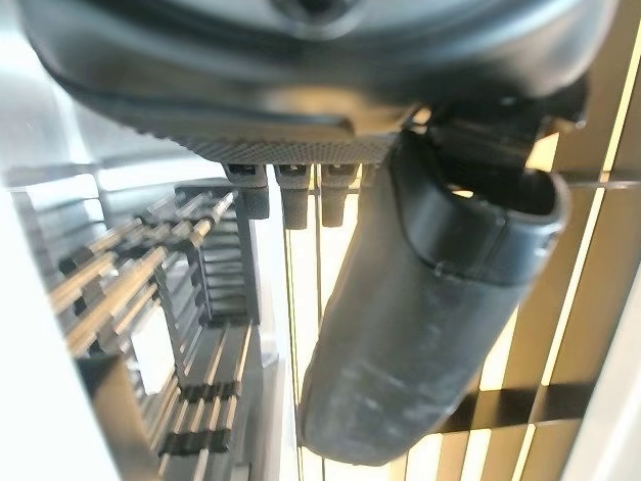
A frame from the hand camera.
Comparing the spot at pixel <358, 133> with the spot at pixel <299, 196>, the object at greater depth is the spot at pixel <299, 196>.
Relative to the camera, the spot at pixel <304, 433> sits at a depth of 8.3 centimetres.
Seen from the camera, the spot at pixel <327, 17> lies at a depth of 4.3 centimetres.
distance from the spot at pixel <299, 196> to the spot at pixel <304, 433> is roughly 10.2 centimetres
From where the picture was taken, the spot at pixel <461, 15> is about 4.2 centimetres away.
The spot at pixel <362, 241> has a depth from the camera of 6.0 centimetres.
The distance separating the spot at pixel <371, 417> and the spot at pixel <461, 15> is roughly 7.5 centimetres.
